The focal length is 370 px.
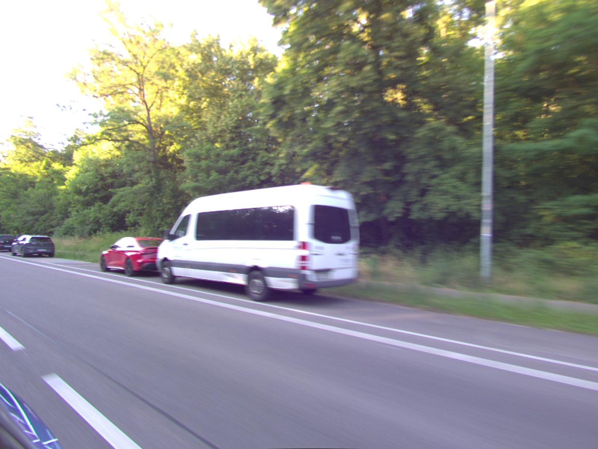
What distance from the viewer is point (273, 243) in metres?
8.27

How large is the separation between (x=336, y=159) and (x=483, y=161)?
511 cm

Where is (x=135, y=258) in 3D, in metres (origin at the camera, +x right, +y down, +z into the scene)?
(-5.72, 1.15, 13.39)

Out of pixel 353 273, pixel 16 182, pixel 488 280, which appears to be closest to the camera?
pixel 353 273

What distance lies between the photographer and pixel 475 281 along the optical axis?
422 inches

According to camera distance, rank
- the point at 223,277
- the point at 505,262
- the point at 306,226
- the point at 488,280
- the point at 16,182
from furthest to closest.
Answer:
the point at 16,182, the point at 505,262, the point at 488,280, the point at 223,277, the point at 306,226

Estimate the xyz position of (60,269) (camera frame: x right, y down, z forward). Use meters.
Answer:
(-10.30, 1.91, 16.65)

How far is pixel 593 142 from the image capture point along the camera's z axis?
9.70m

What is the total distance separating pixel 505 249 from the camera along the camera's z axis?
11.5 metres

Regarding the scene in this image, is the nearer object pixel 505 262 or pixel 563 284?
pixel 563 284

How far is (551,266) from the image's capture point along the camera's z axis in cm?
1035

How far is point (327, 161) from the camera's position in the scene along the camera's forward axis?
49.8ft

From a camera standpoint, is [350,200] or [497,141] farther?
[497,141]

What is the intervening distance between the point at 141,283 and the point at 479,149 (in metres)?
11.2

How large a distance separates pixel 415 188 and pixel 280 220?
20.9ft

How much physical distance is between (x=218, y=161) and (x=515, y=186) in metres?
17.2

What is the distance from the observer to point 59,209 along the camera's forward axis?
154ft

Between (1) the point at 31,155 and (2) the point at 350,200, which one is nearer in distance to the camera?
(2) the point at 350,200

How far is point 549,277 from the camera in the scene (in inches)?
398

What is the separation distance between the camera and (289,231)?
7776mm

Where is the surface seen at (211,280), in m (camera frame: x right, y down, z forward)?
(-2.28, 1.42, 9.87)

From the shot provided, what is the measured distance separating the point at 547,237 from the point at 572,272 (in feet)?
6.03

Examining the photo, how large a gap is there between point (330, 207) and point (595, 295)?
6.87 m
